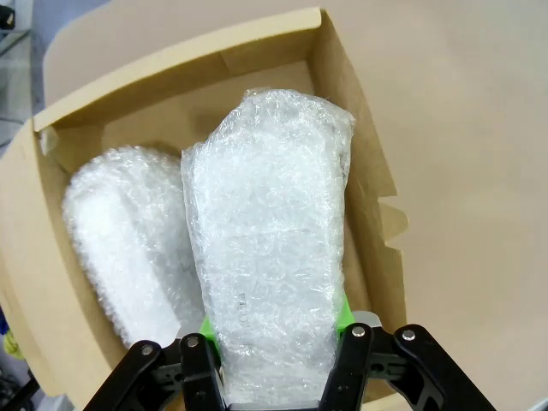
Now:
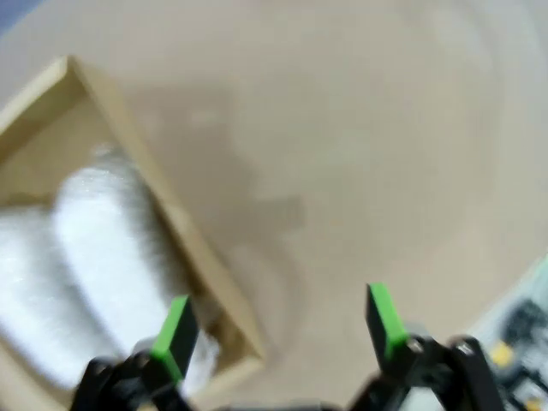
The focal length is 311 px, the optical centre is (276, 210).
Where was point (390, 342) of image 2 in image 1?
on the gripper
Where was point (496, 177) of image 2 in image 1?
out of view
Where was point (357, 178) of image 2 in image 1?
[504, 235]
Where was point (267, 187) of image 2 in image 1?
[434, 221]
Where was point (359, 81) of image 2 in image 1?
[523, 145]
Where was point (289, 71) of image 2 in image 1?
[476, 117]
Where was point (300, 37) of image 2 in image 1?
[488, 88]
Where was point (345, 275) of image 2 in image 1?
[465, 327]
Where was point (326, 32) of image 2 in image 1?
[507, 91]
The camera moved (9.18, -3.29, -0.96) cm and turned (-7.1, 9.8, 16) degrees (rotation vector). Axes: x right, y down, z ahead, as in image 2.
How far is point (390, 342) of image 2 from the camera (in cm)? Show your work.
Same point in image 1: it moves with the camera, so can't triangulate
Depth ~ 9.7 cm
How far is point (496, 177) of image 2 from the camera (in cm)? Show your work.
Same point in image 1: out of view, so can't triangulate
Depth ~ 32.2 cm
